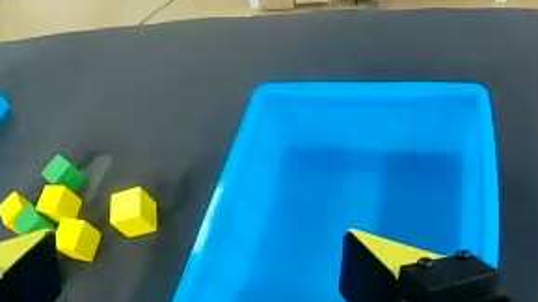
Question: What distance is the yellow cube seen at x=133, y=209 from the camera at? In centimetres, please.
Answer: 31.6 cm

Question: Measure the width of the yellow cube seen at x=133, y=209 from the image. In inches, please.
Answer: 1.6 in

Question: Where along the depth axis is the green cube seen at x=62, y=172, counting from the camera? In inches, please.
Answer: 15.2 in

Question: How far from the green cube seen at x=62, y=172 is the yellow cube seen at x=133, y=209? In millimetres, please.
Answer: 116 mm

